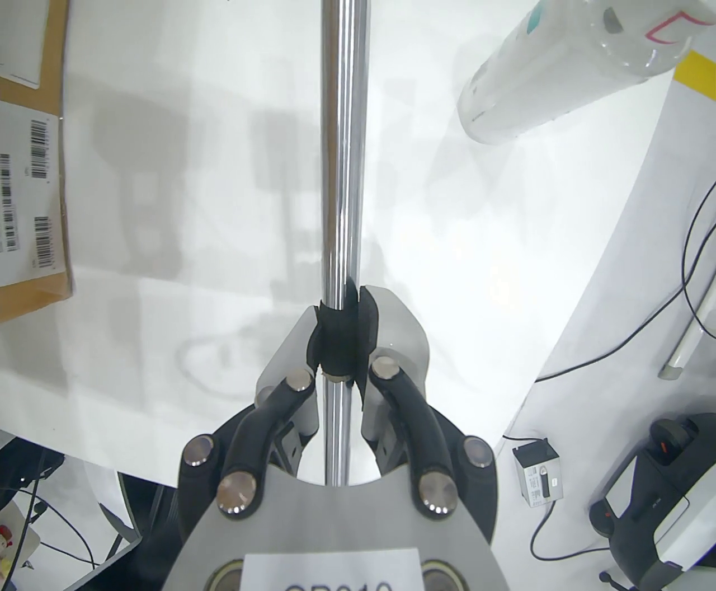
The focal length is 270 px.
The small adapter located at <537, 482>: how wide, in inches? around 5.5 in
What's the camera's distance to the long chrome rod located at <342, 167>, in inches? around 3.8 in
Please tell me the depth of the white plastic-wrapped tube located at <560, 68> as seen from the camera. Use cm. around 7.5 cm
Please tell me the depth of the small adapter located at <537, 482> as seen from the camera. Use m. around 0.844 m
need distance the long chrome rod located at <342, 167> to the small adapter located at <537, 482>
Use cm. around 117.0 cm
